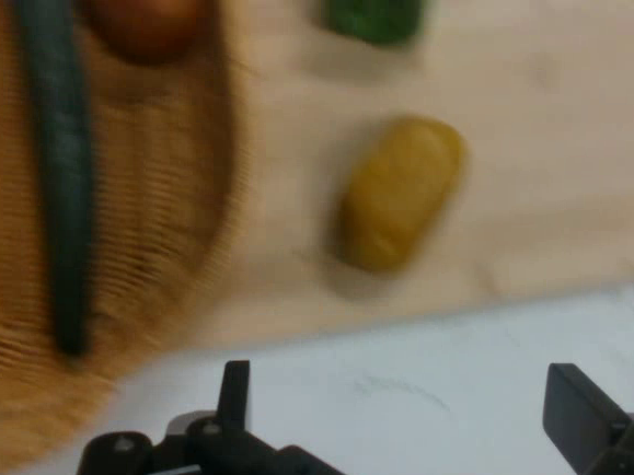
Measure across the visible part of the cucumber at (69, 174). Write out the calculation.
Physical size ~ 2.9 cm
Endpoints: (40, 178), (93, 172)
Apparent size = sqrt((93 - 40)**2 + (178 - 172)**2) = 53 px
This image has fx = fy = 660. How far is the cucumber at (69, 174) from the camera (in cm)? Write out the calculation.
Distance = focal length * physical size / apparent size = 660 * 2.9 / 53 = 36.1 cm
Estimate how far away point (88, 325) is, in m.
0.375
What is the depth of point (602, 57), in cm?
40.9
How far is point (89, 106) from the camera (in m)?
0.382
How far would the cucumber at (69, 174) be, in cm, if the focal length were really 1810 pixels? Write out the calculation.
Distance = focal length * physical size / apparent size = 1810 * 2.9 / 53 = 99.0 cm
